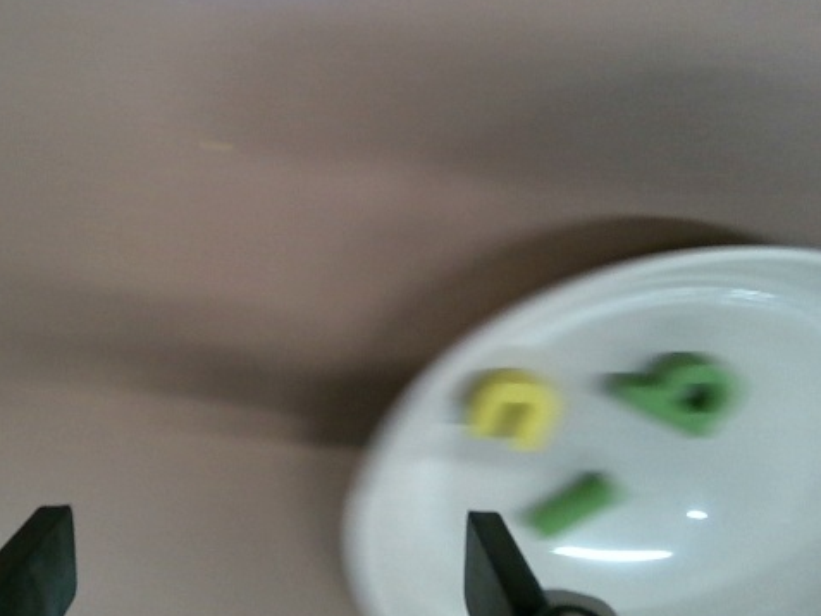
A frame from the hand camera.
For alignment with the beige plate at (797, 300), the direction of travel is right.
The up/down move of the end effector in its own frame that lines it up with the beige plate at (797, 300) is 5.3 centimeters up.
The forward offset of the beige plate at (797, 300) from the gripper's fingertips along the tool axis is 2.3 centimeters.
